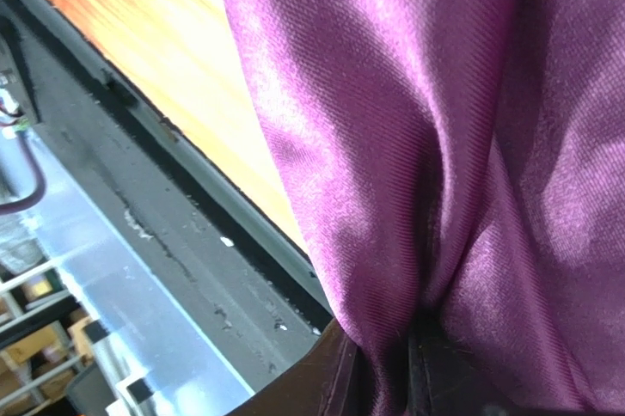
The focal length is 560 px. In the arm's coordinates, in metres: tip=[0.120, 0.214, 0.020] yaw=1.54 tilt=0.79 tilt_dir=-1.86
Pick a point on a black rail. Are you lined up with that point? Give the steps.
Black rail: at (164, 243)
Going straight down, the gripper lands at: (405, 298)
Error right in the image ≈ -0.184 m
Error up in the image ≈ -0.084 m, after correcting for the viewing angle (in raw pixels, the point is above the landing spot)
Image right, in the arm's axes = (cos(yaw), sin(yaw)) = (cos(1.54), sin(1.54)) = (0.031, 1.000)
Image up, in the arm's axes = (-sin(yaw), cos(yaw)) = (-1.000, 0.031)
Move = error right * image right + error up * image up = -0.184 * (0.031, 1.000) + (-0.084) * (-1.000, 0.031) = (0.078, -0.187) m
New position = tip + move = (0.120, 0.214) + (0.078, -0.187) = (0.198, 0.027) m
Length of the move = sqrt(0.078^2 + (-0.187)^2) = 0.203 m
Lined up (within 0.02 m)? 0.203 >= 0.02, so no
